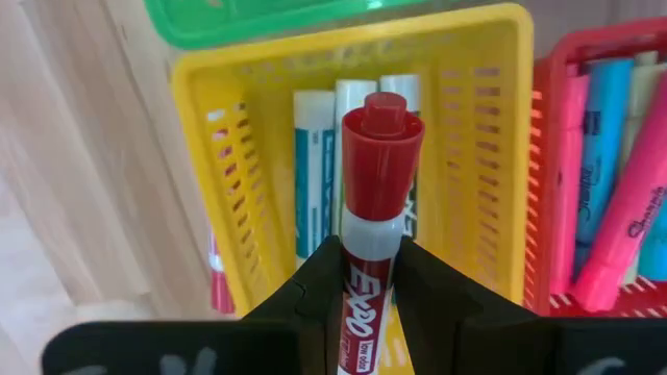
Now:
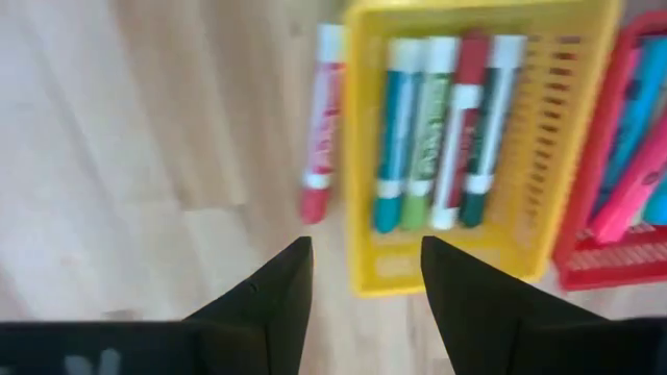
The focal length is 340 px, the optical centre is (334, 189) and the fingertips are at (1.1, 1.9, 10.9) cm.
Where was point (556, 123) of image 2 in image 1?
[495, 172]
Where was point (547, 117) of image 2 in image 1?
[484, 165]
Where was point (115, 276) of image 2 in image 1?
out of view
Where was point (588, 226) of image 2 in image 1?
[570, 287]
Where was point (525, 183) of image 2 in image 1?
[480, 248]
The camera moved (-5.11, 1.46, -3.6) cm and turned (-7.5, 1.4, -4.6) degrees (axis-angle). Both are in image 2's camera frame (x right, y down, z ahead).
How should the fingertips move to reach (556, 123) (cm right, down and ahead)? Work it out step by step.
In image 1: (495, 172)
Lens distortion: small
Corrected for the turn = (495, 172) rotated by (7.5, -1.4, 4.6) degrees = (490, 140)
Parallax in x = 490 − 556 = -66 px
Pixels from centre = 490 − 334 = 156 px
Depth = (focal length × move right − pixels from centre × move ahead) ÷ parallax = (340 × (-5.11) − 156 × (-3.6)) ÷ (-66) = (-1737.4 − (-561.6)) ÷ (-66) = -1175.8 ÷ (-66) = 17.8 cm
Right of the camera = (x − centre x) × depth ÷ focal length = (556 − 334) × 17.8 ÷ 340 = 11.6 cm
Down from the camera = (y − centre y) × depth ÷ focal length = (123 − 189) × 17.8 ÷ 340 = -3.5 cm
From the fingertips = (right, down, depth) − fingertips = (11.6, -3.5, 17.8) − (1.1, 1.9, 10.9) = (10.5, -5.4, 6.9) cm
Between the fingers? no
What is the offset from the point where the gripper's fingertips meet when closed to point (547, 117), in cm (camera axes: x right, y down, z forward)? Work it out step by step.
In image 1: (484, 165)
Lens distortion: small
Corrected for the turn = (484, 165) rotated by (7.5, -1.4, 4.6) degrees = (480, 132)
Parallax in x = 480 − 547 = -67 px
Pixels from centre = 480 − 334 = 146 px
Depth = (focal length × move right − pixels from centre × move ahead) ÷ parallax = (340 × (-5.11) − 146 × (-3.6)) ÷ (-67) = (-1737.4 − (-525.6)) ÷ (-67) = -1211.8 ÷ (-67) = 18.1 cm
Right of the camera ≈ 11.5 cm
Down from the camera ≈ -3.9 cm
From the fingertips = (right, down, depth) − fingertips = (11.5, -3.9, 18.1) − (1.1, 1.9, 10.9) = (10.4, -5.8, 7.2) cm
Between the fingers? no
